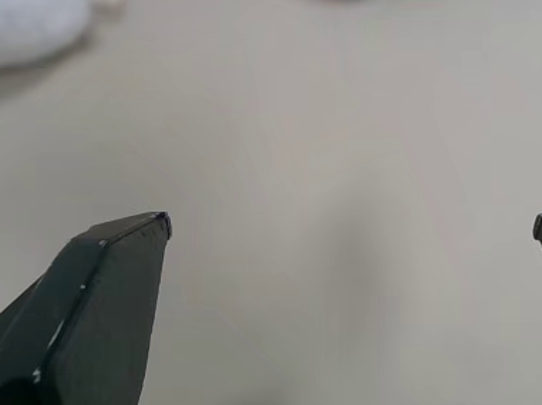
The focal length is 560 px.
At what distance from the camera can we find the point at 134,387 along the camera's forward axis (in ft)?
0.277

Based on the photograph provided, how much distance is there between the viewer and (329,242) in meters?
0.175

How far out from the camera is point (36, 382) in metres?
0.060

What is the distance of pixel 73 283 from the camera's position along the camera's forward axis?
2.79 inches

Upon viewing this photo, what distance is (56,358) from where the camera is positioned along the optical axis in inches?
2.44

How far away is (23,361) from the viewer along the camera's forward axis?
2.42 inches

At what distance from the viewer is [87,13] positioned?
216 mm

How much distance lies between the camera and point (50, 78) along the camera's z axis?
0.706 ft

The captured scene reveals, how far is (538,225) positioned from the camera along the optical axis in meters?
0.102
